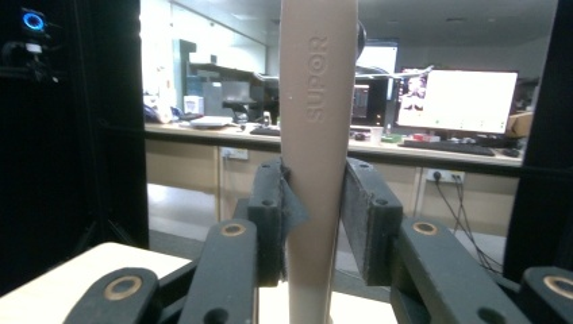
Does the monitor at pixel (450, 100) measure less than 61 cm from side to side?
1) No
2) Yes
2
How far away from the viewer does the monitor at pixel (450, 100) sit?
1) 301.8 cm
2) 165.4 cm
2
